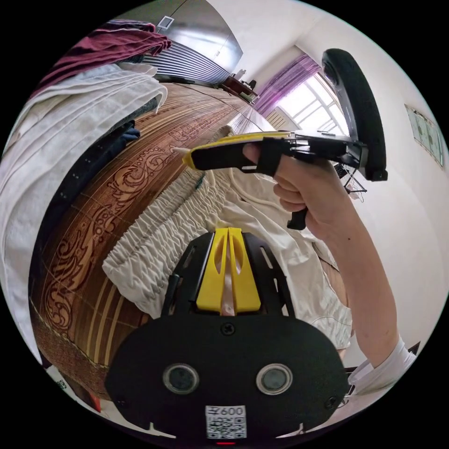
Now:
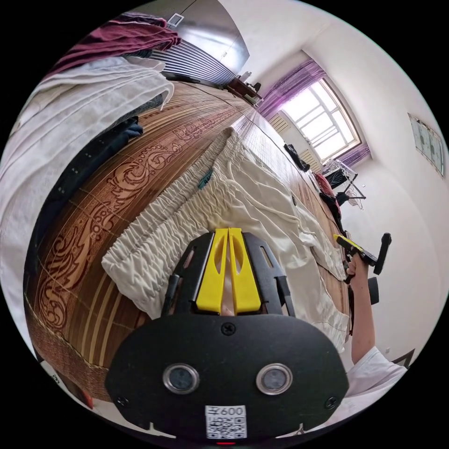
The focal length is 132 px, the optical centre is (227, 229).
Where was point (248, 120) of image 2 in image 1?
[244, 118]
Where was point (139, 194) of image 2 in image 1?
[139, 196]
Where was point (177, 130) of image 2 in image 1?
[174, 132]
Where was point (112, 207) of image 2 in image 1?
[113, 209]
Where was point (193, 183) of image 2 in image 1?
[191, 183]
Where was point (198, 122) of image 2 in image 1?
[194, 122]
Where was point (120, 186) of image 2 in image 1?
[121, 189]
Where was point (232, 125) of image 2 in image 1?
[229, 123]
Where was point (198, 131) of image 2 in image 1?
[194, 132]
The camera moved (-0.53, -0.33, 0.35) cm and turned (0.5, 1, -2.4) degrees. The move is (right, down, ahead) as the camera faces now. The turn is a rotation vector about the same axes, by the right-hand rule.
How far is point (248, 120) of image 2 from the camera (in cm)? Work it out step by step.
Match in image 1: (244, 118)
Lens distortion: too large to triangulate
Depth by eye ≈ 81.7 cm
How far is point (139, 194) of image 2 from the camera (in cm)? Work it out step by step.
Match in image 1: (139, 196)
Lens distortion: too large to triangulate
Depth by eye ≈ 18.5 cm
